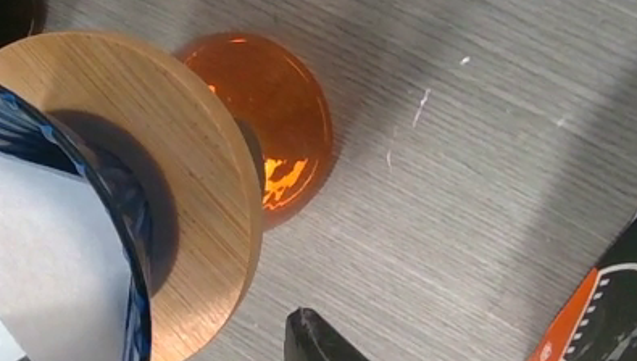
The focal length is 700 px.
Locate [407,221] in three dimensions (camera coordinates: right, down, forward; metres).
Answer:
(0.038, 0.019, 0.315)

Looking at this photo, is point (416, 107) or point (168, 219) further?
point (416, 107)

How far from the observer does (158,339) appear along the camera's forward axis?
0.190 meters

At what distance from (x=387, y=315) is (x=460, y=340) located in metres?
0.034

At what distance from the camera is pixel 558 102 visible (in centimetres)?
28.9

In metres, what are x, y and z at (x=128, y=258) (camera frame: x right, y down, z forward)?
(-0.036, 0.015, 0.128)

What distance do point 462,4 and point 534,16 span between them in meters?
0.027

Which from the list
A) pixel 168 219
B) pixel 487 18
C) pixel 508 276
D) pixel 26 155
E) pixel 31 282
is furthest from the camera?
pixel 508 276

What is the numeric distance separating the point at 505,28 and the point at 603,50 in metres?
0.036

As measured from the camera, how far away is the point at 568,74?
28.6cm

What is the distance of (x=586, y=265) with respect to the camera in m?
0.303

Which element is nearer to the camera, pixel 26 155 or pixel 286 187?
pixel 26 155

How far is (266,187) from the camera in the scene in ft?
1.018

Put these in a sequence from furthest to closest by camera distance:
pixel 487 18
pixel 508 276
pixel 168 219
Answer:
pixel 508 276, pixel 487 18, pixel 168 219

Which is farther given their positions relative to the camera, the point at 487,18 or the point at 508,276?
the point at 508,276

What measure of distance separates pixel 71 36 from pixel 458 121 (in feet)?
0.567

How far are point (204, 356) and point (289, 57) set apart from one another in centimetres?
16.2

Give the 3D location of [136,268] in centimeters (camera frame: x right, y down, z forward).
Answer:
(-3.4, 1.6, 12.6)

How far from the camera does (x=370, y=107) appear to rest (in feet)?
1.003

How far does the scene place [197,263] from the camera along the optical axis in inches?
7.13

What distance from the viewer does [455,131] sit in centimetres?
30.1

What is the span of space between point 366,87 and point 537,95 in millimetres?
66

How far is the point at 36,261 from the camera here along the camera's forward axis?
10.8cm
